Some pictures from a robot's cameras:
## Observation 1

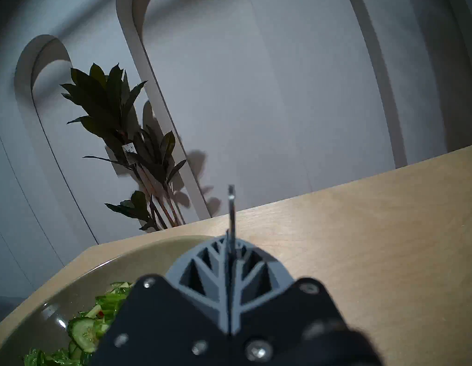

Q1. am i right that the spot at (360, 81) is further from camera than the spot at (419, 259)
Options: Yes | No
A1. Yes

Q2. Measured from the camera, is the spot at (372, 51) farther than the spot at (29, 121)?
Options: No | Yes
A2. No

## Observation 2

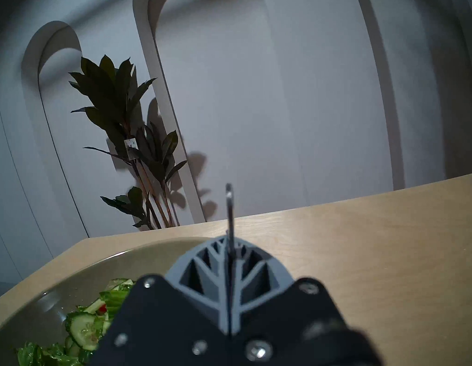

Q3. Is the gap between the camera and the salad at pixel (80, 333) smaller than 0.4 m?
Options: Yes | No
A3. Yes

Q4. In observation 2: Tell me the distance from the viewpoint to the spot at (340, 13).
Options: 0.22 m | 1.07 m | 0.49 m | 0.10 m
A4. 1.07 m

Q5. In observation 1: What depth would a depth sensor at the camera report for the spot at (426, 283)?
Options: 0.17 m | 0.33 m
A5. 0.17 m

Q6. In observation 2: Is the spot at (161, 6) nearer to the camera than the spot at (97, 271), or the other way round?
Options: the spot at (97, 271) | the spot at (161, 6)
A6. the spot at (97, 271)

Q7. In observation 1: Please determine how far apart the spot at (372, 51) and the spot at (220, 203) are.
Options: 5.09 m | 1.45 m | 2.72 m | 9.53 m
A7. 1.45 m

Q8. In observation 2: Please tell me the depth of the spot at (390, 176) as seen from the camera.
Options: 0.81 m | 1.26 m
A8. 1.26 m

